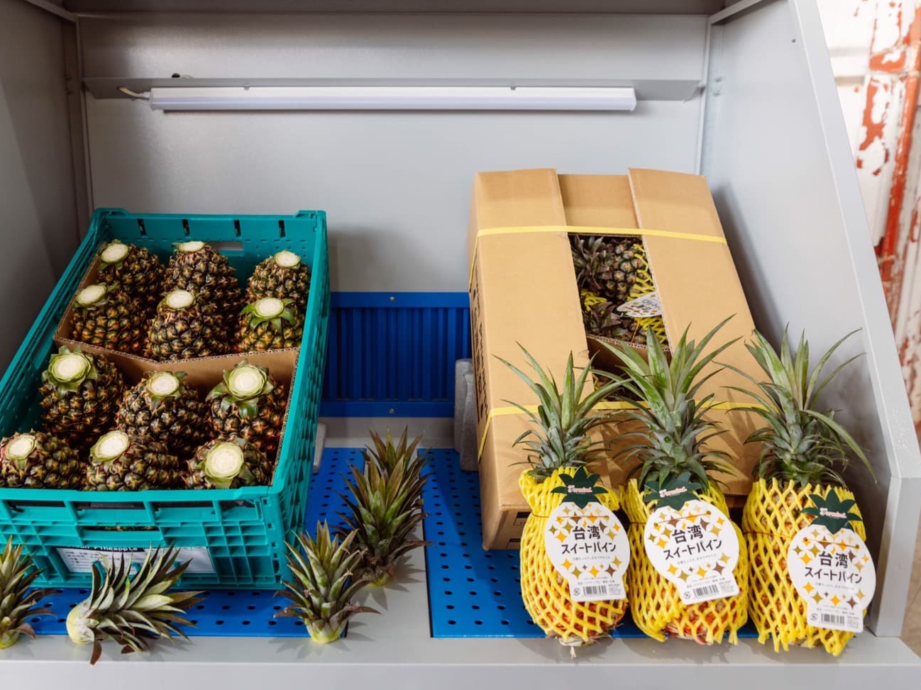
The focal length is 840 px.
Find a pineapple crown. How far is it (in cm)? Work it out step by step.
Pixel: (673, 409)
Edge pixels: (651, 331), (675, 476)
Size in the image = √((675 − 651)² + (476 − 331)²) = 147 px
Actual size ≈ 16.0 cm
Depth = focal length × actual size / size in the image = 840 × 16.0 / 147 = 91.4 cm
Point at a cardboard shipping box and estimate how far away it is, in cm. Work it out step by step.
Pixel: (555, 316)
Edge pixels: (485, 547), (658, 173)
Size in the image = √((658 − 485)² + (547 − 173)²) = 412 px
Actual size ≈ 54.9 cm
Depth = focal length × actual size / size in the image = 840 × 54.9 / 412 = 111.9 cm
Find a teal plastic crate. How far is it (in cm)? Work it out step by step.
Pixel: (164, 512)
Edge pixels: (37, 566), (325, 222)
Size in the image = √((325 − 37)² + (566 − 222)²) = 449 px
Actual size ≈ 50.0 cm
Depth = focal length × actual size / size in the image = 840 × 50.0 / 449 = 93.5 cm
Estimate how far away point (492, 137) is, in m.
1.346
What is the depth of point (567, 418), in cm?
91.6
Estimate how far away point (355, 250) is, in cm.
138.2
